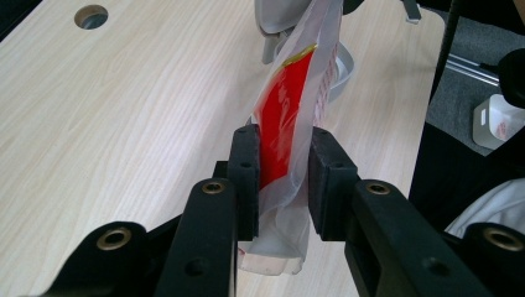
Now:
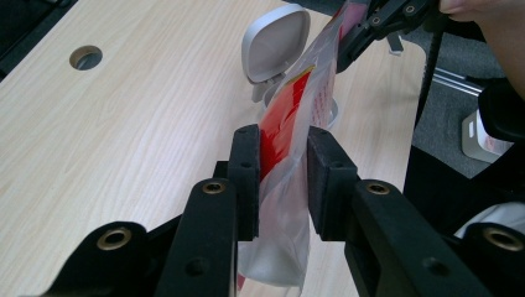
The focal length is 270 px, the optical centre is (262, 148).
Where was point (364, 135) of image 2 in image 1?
[377, 103]
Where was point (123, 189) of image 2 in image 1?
[127, 148]
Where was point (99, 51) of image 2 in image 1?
[105, 11]
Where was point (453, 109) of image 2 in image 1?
[465, 96]
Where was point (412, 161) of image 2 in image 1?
[425, 136]
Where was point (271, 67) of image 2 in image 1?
[285, 19]
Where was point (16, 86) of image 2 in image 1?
[20, 42]
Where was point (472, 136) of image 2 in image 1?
[483, 124]
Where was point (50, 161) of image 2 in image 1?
[53, 118]
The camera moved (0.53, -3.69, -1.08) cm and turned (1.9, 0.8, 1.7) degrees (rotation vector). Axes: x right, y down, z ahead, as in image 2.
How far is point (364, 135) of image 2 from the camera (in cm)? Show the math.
In image 1: (377, 103)
Lens distortion: small
Corrected for the turn = (377, 103) rotated by (-1.9, -0.8, -1.7) degrees = (371, 109)
Parallax in y = 109 − 135 = -26 px
Pixels from centre = 109 − 148 = -39 px
Depth = (focal length × move down − pixels from centre × move ahead) / parallax = (270 × (-3.69) − (-39) × (-1.08)) / (-26) = (-996.3 − 42.12) / (-26) = -1038.42 / (-26) = 39.9 cm
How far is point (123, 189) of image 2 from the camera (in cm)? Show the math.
In image 1: (127, 148)
Lens distortion: small
Corrected for the turn = (127, 148) rotated by (-1.9, -0.8, -1.7) degrees = (122, 161)
Parallax in y = 161 − 189 = -28 px
Pixels from centre = 161 − 148 = 13 px
Depth = (focal length × move down − pixels from centre × move ahead) / parallax = (270 × (-3.69) − 13 × (-1.08)) / (-28) = (-996.3 − (-14.04)) / (-28) = -982.26 / (-28) = 35.1 cm
